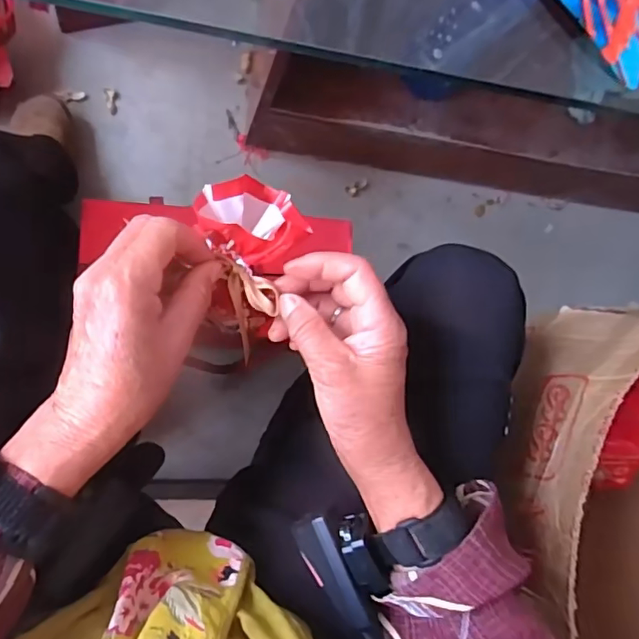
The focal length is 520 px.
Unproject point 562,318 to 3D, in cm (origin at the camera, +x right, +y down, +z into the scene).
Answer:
(24.8, 0.1, 59.1)

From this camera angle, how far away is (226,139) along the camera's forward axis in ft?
2.582

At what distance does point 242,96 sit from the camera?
79.1 centimetres

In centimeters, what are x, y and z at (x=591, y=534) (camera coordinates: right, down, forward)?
(36.9, 30.2, 77.4)

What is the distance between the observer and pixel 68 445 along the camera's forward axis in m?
0.253

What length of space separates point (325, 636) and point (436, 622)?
0.253 ft

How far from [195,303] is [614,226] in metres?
0.828

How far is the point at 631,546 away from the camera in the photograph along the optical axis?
0.734m

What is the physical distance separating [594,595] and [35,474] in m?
0.773

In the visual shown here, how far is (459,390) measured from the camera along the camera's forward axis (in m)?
0.394

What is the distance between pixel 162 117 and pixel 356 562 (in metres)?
0.690

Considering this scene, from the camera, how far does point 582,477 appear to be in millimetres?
429

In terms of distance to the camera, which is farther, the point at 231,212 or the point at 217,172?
the point at 217,172

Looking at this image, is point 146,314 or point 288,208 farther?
point 288,208

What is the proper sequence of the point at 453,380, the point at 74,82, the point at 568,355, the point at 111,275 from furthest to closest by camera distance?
the point at 74,82, the point at 568,355, the point at 453,380, the point at 111,275

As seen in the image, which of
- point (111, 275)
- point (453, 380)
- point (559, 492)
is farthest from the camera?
point (559, 492)

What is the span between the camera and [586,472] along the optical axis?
427mm

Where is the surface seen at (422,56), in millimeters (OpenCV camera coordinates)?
(118, -321, 681)

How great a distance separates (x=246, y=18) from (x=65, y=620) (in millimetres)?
802

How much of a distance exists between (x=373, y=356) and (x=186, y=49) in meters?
0.673

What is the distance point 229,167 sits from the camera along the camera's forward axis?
791 millimetres

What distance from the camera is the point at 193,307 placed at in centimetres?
29.5

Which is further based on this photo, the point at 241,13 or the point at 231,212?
the point at 241,13
